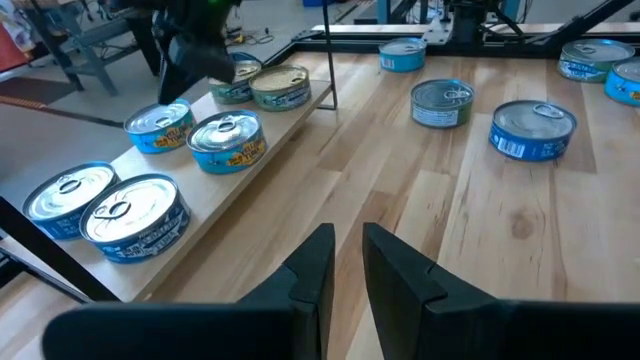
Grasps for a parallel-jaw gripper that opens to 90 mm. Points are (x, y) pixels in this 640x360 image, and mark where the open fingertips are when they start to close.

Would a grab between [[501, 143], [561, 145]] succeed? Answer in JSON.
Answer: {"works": false, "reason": "too_narrow"}

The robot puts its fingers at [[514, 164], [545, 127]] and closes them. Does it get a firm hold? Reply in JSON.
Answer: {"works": false, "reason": "finger_hits_object"}

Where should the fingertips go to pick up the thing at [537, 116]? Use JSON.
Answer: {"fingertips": [[488, 143], [575, 146]]}

